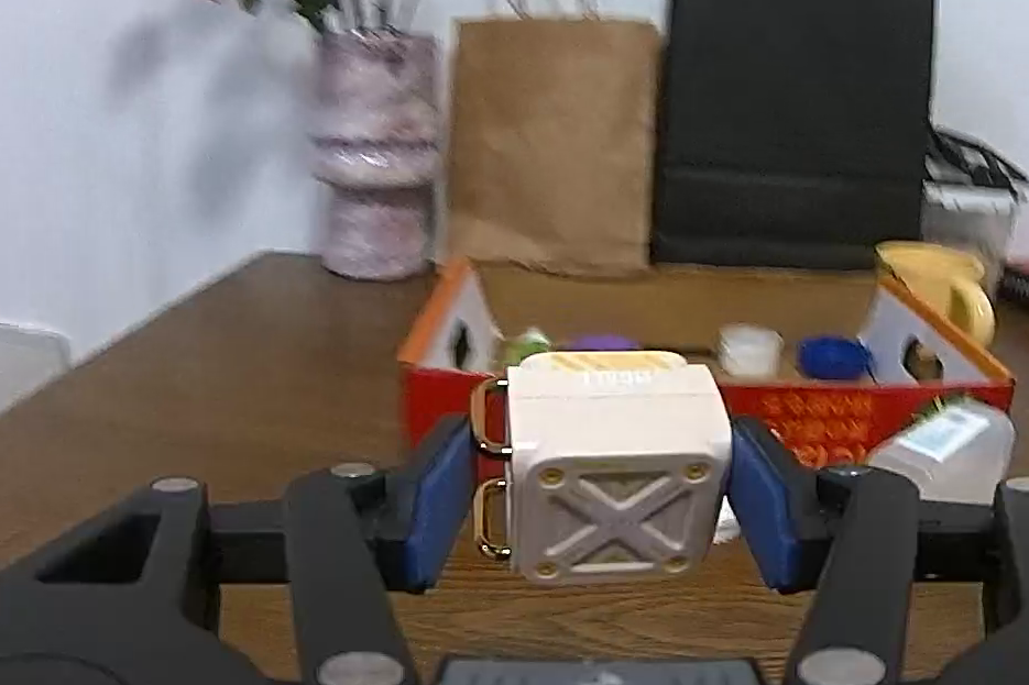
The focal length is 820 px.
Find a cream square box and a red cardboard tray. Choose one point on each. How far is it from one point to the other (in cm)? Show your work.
Cream square box: at (614, 466), depth ≈ 14.2 cm
Red cardboard tray: at (829, 407), depth ≈ 40.5 cm
Offset in the image plane ≈ 12.3 cm
Depth offset = 40.5 − 14.2 = 26.3 cm
Straight-line distance = √(offset in the image plane² + depth offset²) = √(12.3² + 26.3²) = 29.0 cm
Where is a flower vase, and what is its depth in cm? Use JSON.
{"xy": [379, 157], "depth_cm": 75.6}
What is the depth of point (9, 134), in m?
0.893
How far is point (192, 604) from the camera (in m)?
0.072
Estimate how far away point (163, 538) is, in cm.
7.9
